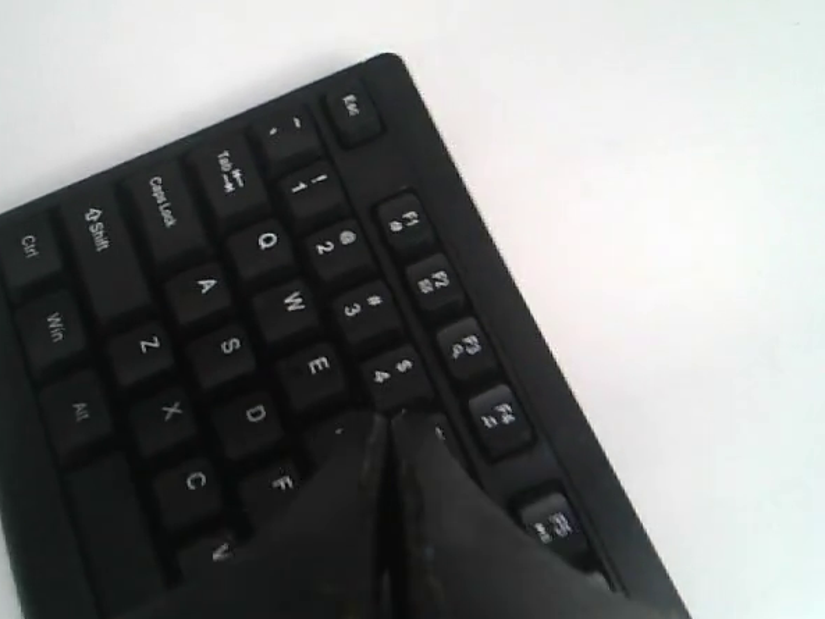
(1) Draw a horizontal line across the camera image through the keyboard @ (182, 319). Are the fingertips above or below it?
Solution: The fingertips appear below the keyboard @ (182, 319) in the camera image.
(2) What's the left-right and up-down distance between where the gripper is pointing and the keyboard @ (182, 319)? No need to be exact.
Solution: You point straight at the keyboard after moving 5 cm left and 1 cm up.
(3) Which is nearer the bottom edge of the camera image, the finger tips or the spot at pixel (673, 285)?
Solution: The finger tips are nearer the bottom of the camera image than the spot at pixel (673, 285).
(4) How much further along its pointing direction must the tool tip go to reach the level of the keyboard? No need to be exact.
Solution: Only counting the approach direction, the keyboard is forward of the fingertip plane by 7 cm.
